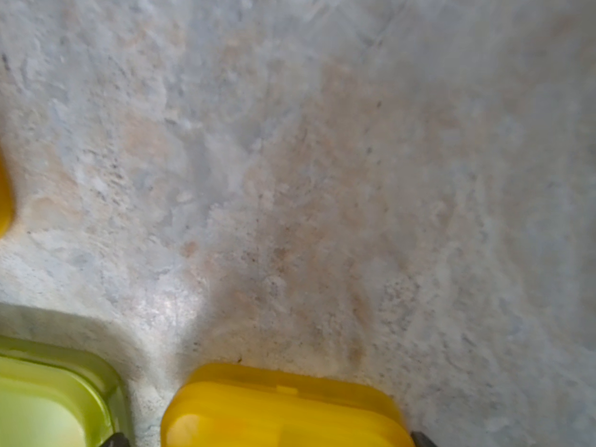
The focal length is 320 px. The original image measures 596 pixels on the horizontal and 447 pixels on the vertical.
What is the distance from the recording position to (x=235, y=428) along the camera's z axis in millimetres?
79

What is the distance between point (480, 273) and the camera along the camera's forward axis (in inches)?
3.29

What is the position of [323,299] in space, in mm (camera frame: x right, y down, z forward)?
(6, 20, 89)

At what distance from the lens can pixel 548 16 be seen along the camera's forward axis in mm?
72

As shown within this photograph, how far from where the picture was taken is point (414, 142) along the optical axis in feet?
0.257

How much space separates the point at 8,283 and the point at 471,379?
0.489 feet

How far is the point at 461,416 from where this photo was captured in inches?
3.67

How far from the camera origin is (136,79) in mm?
80

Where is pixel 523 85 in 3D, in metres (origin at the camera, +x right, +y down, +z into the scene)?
(0.045, -0.025, 0.074)

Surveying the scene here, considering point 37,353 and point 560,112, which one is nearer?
point 560,112

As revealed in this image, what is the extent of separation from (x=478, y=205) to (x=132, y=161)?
0.087 meters

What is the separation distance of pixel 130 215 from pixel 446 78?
0.276 ft

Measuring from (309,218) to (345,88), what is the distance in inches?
1.13

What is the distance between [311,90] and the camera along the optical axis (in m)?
0.078

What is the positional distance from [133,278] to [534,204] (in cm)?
10.6

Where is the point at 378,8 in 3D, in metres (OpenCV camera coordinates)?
(0.016, -0.040, 0.073)

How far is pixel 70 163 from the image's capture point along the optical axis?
87 millimetres

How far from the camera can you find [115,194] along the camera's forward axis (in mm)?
88
